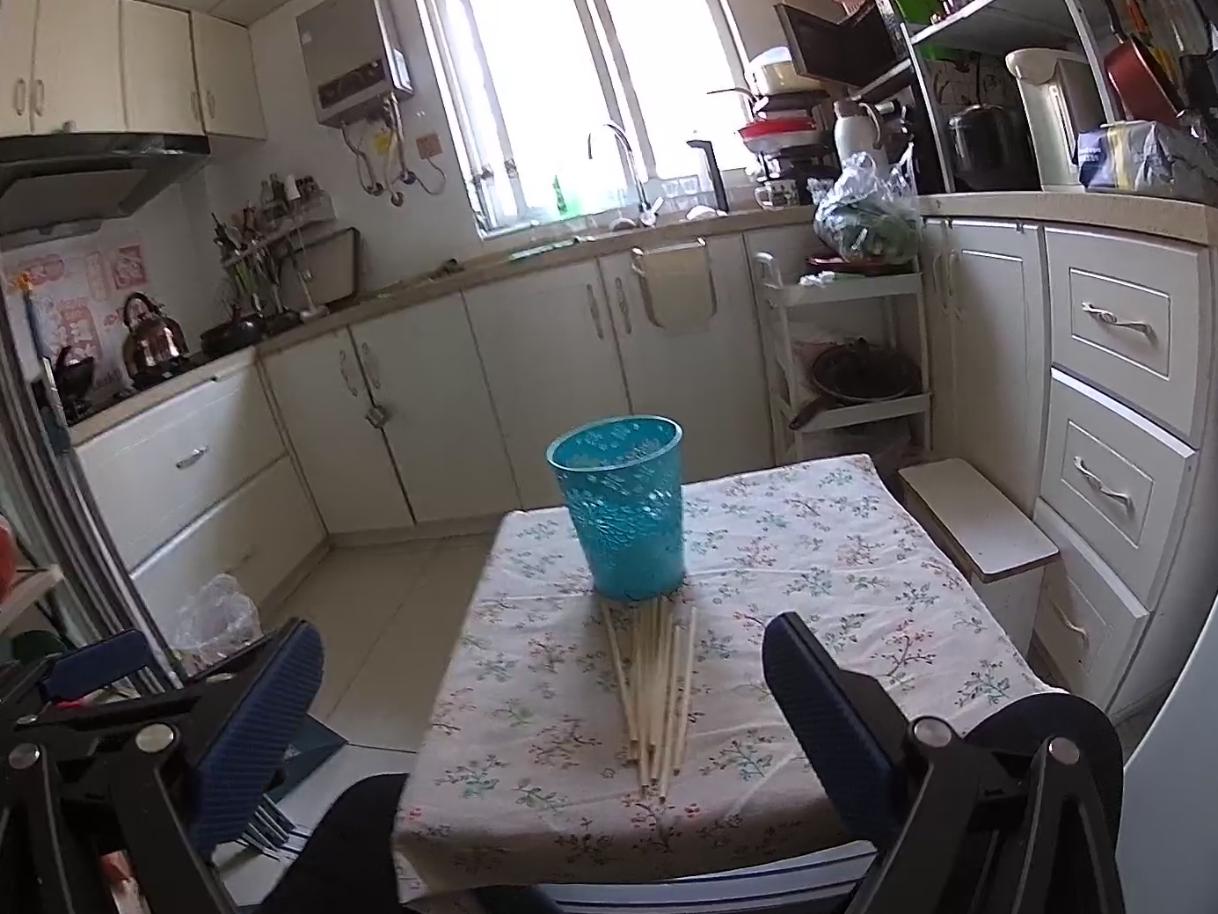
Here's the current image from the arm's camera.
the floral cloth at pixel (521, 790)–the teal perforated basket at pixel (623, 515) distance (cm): 25.6
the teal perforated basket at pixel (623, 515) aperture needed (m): 0.110
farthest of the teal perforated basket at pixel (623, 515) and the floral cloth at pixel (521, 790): teal perforated basket
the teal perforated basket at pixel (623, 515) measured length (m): 0.192
